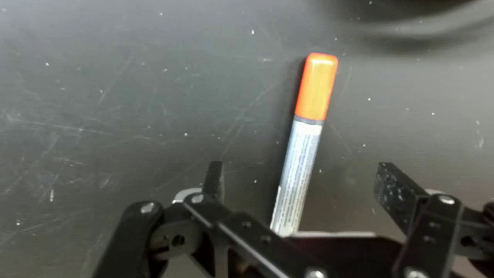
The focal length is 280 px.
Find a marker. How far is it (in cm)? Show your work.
Location: (321, 63)
Edges: (288, 141), (317, 148)
Apparent size = √((317 − 288)² + (148 − 141)²) = 30 px
Real size ≈ 1.8 cm
Distance from the camera = focal length × real size ÷ apparent size = 280 × 1.8 ÷ 30 = 16.8 cm
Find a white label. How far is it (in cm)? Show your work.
Location: (306, 132)
Edges: (281, 176), (308, 182)
Apparent size = √((308 − 281)² + (182 − 176)²) = 28 px
Real size ≈ 1.8 cm
Distance from the camera = focal length × real size ÷ apparent size = 280 × 1.8 ÷ 28 = 18.0 cm
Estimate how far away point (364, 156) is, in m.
0.20
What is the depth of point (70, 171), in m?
0.17
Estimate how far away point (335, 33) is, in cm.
16.7
